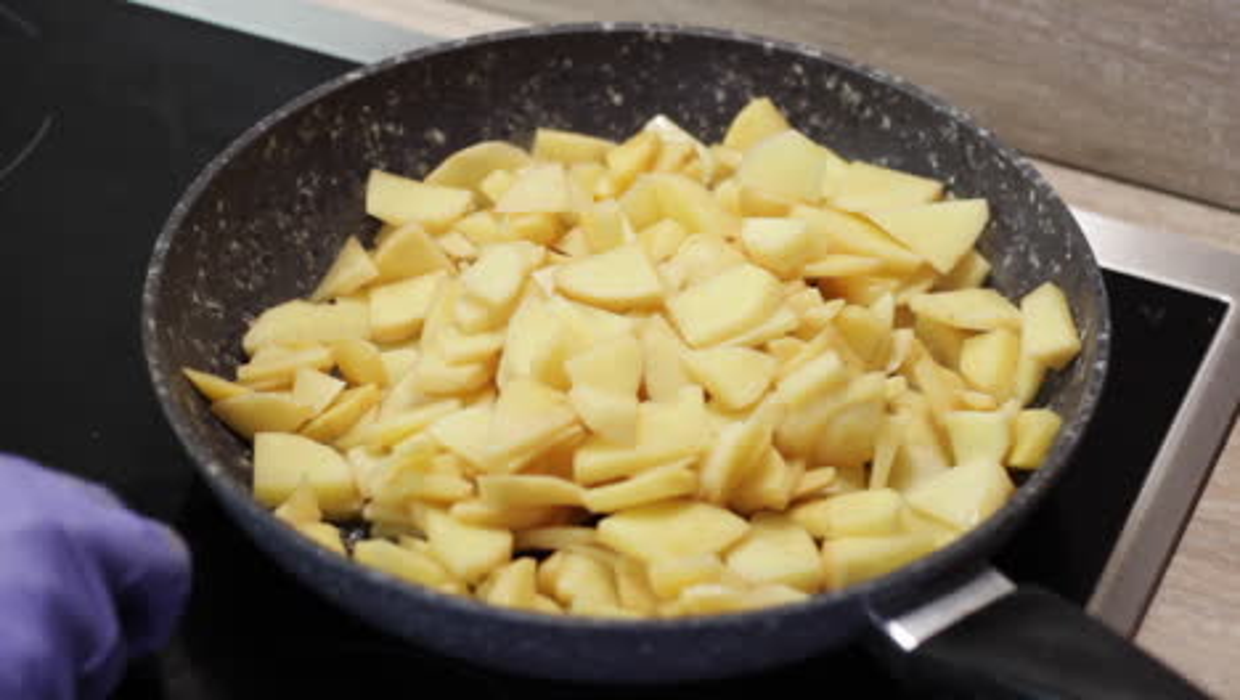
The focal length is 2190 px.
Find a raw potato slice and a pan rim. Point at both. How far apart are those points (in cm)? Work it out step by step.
Raw potato slice: pixel (671, 531), depth ≈ 58.8 cm
Pan rim: pixel (817, 603), depth ≈ 54.2 cm
Offset in the image plane ≈ 3.8 cm
Depth offset = 58.8 - 54.2 = 4.6 cm
Distance = √(offset in the image plane² + depth offset²) = √(3.8² + 4.6²) = 6.0 cm
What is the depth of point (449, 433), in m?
0.613
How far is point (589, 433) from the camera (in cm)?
60.5
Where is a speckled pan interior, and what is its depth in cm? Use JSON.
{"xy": [613, 96], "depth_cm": 75.4}
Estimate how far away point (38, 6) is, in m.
0.855
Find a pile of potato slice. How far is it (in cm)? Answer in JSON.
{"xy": [647, 377], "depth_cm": 62.7}
